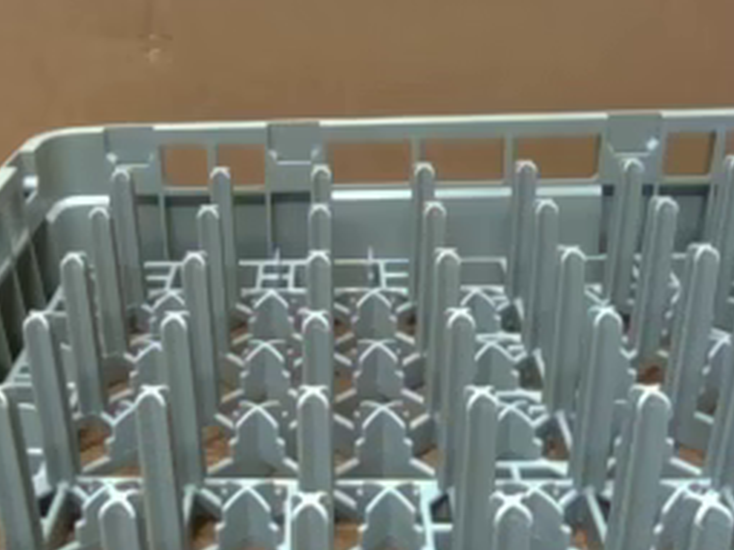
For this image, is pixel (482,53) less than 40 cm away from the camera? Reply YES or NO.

NO

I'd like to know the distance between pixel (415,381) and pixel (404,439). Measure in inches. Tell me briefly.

From pixel (415,381) to pixel (404,439) it is 2.7 in.

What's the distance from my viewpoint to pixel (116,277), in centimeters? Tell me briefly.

Pixel (116,277) lies at roughly 47.7 cm from the camera.

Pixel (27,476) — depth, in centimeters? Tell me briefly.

Pixel (27,476) lies at roughly 31.2 cm from the camera.

